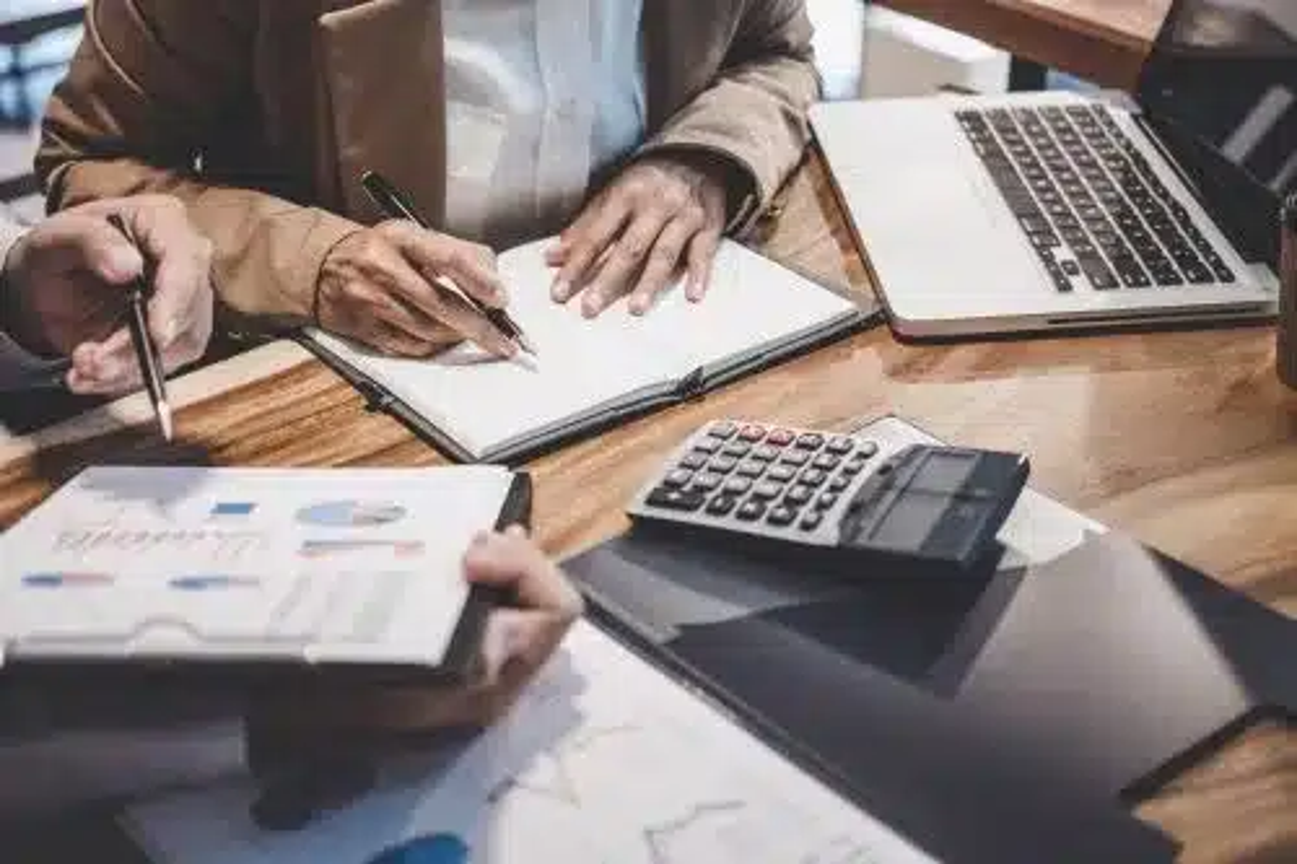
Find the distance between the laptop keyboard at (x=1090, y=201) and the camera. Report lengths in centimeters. Approx. 143.1 centimeters.
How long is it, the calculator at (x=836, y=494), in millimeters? Approx. 168 millimeters.
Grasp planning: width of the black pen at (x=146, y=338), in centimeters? Approx. 1.0 centimeters.
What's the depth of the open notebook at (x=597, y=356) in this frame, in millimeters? Approx. 1279 millimeters.
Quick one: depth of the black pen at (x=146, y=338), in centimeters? Approx. 119.2 centimeters.
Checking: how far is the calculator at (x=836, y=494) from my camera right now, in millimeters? Approx. 1123 millimeters.
